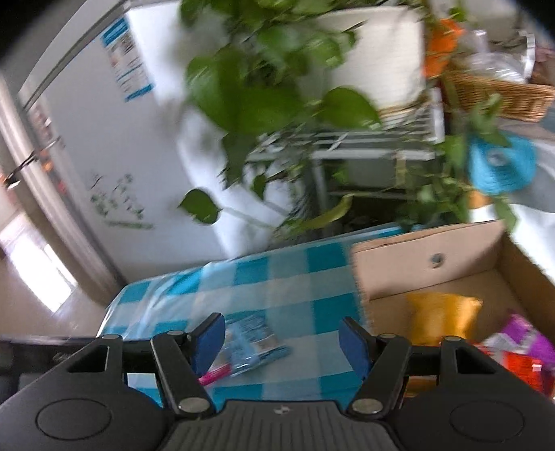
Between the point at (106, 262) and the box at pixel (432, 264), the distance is 0.870 m.
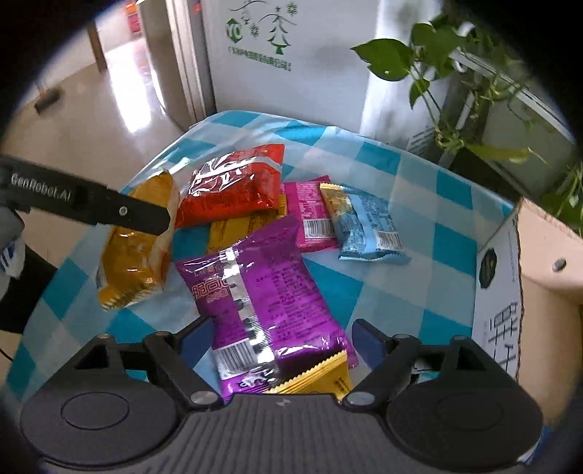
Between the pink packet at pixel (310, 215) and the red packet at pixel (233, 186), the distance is 0.071 m.
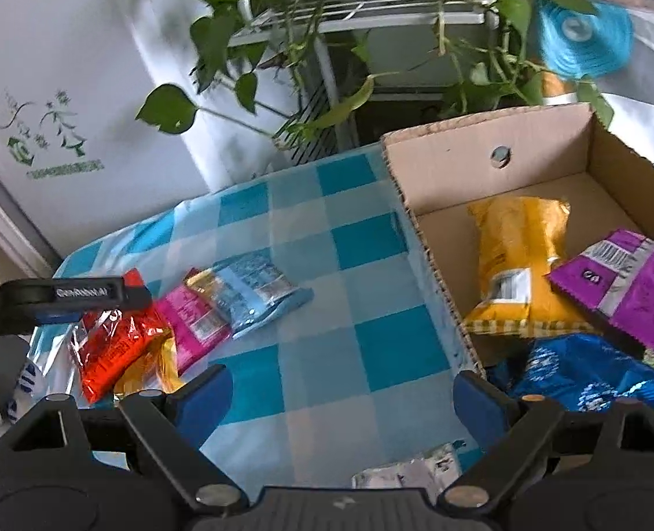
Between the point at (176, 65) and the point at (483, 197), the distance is 0.318 m.
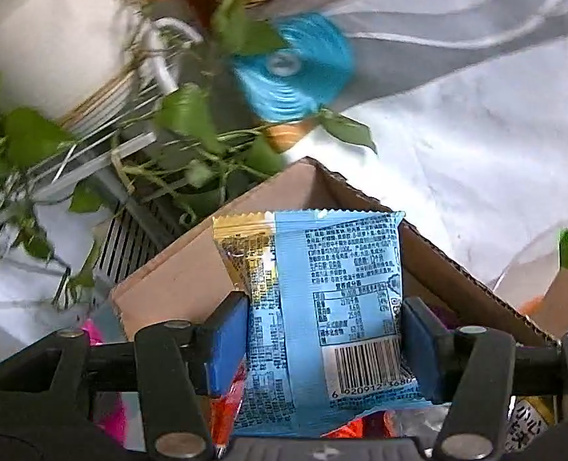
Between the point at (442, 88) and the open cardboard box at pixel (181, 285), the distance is 0.285 m.
